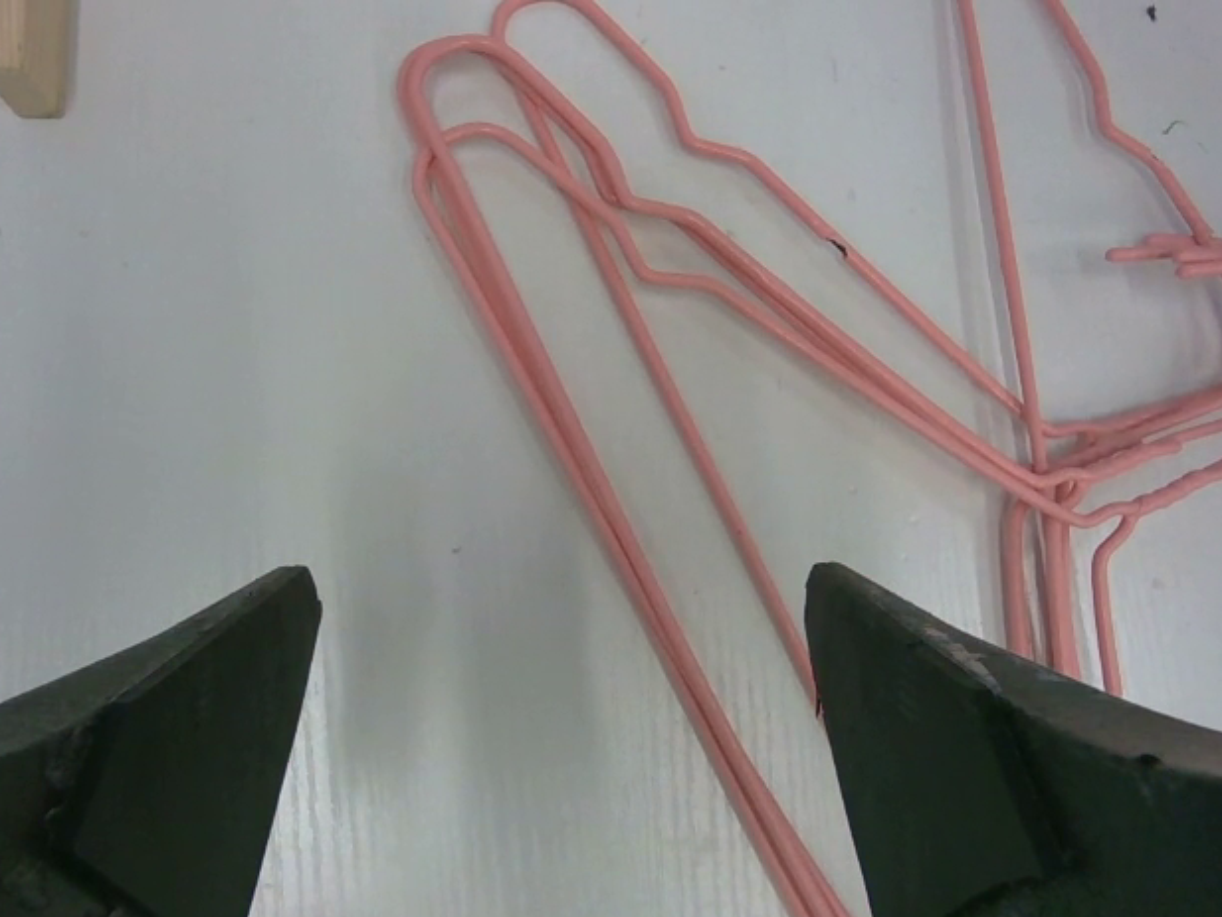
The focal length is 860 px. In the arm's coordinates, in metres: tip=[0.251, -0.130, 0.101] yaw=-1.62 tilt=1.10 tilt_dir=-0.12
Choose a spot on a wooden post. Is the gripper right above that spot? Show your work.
Wooden post: at (22, 64)
Where the gripper would land: (521, 614)
Gap right in the image ≈ -0.135 m
Gap up in the image ≈ 0.144 m
Image right, in the arm's axes = (cos(yaw), sin(yaw)) = (cos(-1.62), sin(-1.62)) = (-0.049, -0.999)
Image up, in the arm's axes = (-sin(yaw), cos(yaw)) = (0.999, -0.049)
Move = gap right * image right + gap up * image up = -0.135 * (-0.049, -0.999) + 0.144 * (0.999, -0.049) = (0.150, 0.128) m
Target = tip + move = (0.251, -0.130) + (0.150, 0.128) = (0.401, -0.002) m
Length of the move = sqrt(0.150^2 + 0.128^2) = 0.197 m
Lined up (within 0.02 m)? 0.197 >= 0.02, so no
